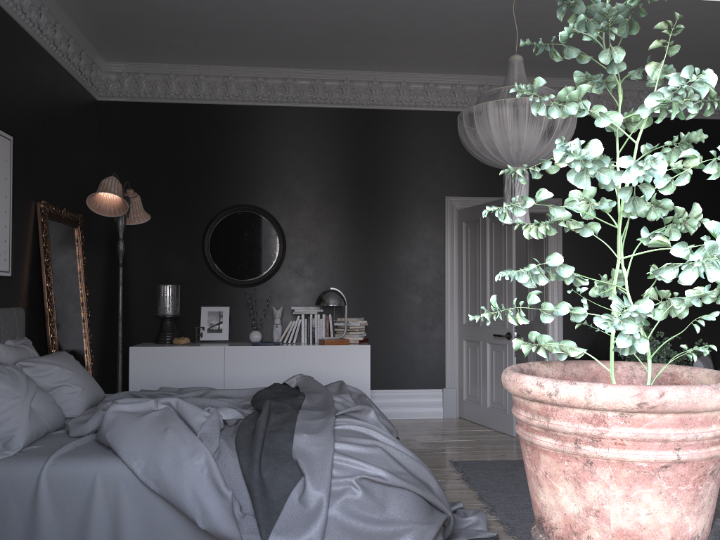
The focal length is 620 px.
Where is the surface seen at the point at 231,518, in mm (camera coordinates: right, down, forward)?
(-586, 1079, 2849)

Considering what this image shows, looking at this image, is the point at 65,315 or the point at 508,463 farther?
the point at 65,315

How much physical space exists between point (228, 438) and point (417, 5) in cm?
405

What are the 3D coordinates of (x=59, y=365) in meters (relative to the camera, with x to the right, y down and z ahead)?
(-1.96, 0.54, 4.06)

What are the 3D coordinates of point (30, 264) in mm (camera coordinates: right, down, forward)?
(-2711, -152, 5131)

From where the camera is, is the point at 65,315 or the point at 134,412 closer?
the point at 134,412

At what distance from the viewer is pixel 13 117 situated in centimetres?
482

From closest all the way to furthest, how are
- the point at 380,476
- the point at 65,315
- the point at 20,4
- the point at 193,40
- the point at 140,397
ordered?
the point at 380,476 → the point at 140,397 → the point at 20,4 → the point at 65,315 → the point at 193,40

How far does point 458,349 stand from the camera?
23.4ft

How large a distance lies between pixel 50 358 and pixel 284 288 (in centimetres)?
316

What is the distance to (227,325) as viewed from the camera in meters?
6.83

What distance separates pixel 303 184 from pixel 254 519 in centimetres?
469

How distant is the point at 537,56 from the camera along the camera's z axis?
6.56 metres

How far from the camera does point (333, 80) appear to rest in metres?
7.01

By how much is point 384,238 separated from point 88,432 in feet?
14.0

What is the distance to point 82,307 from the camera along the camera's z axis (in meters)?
6.07

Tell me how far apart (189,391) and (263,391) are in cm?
71

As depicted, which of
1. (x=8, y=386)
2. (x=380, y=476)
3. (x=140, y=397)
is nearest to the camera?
(x=380, y=476)

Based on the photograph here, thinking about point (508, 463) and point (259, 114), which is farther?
point (259, 114)

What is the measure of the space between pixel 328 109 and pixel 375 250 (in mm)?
1690

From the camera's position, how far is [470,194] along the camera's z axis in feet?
23.6

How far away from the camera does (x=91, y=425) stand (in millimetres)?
3455

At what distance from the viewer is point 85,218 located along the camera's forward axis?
645 centimetres
